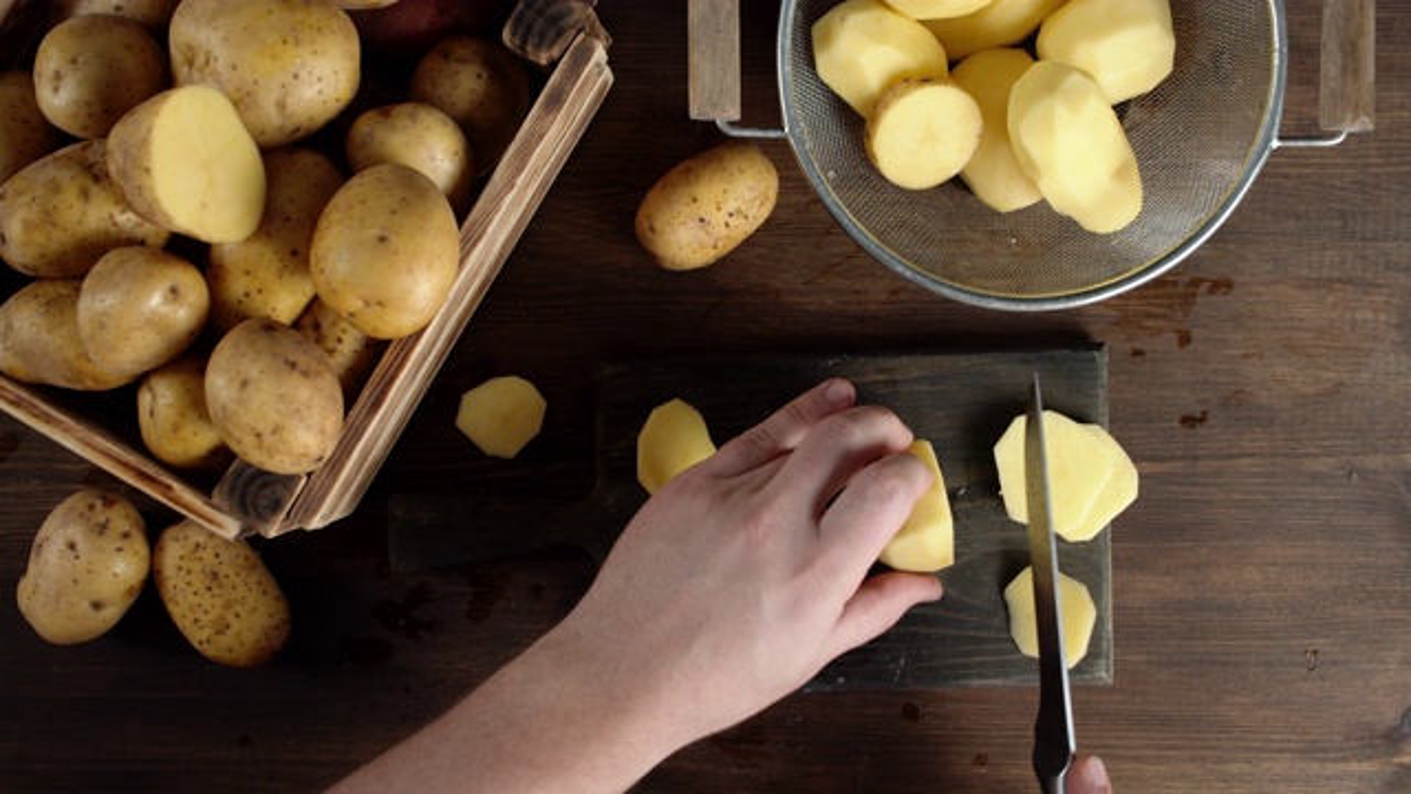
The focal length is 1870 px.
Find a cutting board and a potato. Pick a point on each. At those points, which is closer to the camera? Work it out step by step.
Cutting board: pixel (766, 387), depth: about 77.1 cm
Potato: pixel (274, 243), depth: about 67.3 cm
Depths: 67.3 < 77.1
Closer to the camera: potato
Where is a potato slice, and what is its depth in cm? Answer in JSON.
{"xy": [1074, 146], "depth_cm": 67.3}
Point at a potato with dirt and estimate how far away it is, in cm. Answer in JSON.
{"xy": [84, 567], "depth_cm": 73.8}
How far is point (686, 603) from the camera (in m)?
0.681
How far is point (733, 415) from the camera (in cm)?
77.3
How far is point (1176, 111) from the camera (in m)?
0.721
